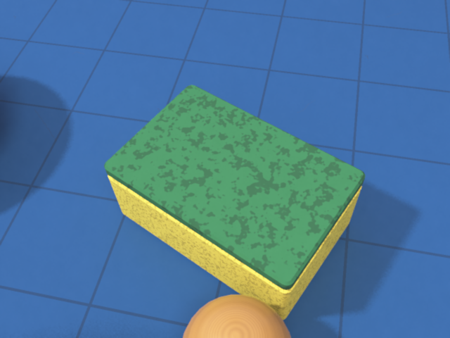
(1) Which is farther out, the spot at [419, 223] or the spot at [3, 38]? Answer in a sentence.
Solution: Ranking the spot at [419, 223] and the spot at [3, 38] by depth, the farther comes out as the spot at [3, 38].
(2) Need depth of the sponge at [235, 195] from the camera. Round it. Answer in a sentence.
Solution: The distance from the camera to the sponge at [235, 195] is 19 centimeters.
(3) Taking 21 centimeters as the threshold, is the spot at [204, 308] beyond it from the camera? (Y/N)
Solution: N
